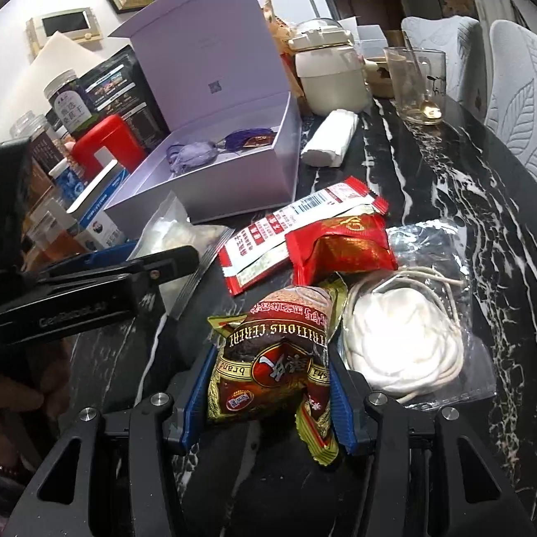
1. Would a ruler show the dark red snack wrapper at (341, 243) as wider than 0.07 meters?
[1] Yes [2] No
[2] No
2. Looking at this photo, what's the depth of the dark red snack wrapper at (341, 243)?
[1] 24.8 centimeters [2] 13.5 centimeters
[2] 13.5 centimeters
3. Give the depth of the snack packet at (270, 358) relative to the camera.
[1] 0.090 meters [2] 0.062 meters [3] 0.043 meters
[1] 0.090 meters
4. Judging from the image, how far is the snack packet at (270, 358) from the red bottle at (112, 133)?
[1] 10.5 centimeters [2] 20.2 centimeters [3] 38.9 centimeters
[3] 38.9 centimeters
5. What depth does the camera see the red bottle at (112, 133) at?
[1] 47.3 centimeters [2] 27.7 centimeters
[2] 27.7 centimeters
